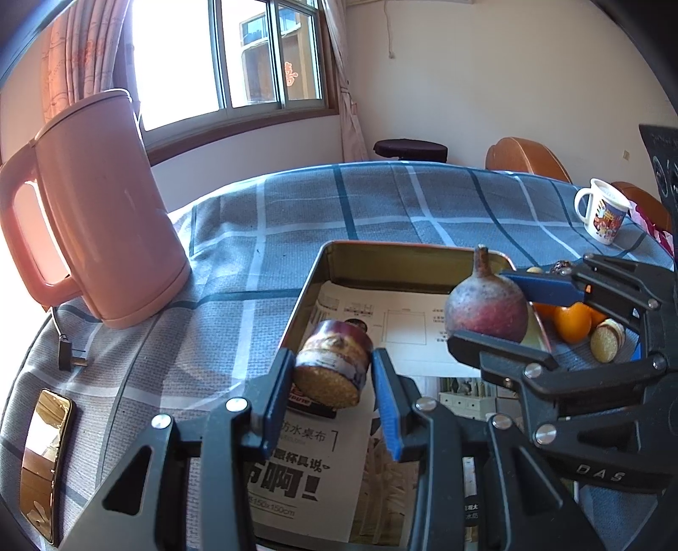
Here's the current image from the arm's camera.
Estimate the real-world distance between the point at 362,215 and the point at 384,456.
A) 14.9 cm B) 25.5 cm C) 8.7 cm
B)
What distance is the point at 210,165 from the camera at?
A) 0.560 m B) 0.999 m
B)
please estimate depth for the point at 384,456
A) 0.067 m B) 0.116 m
B)
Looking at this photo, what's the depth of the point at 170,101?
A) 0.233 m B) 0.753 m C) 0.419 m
B)
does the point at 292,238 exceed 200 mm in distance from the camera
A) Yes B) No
A)
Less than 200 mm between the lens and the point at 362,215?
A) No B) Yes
A)
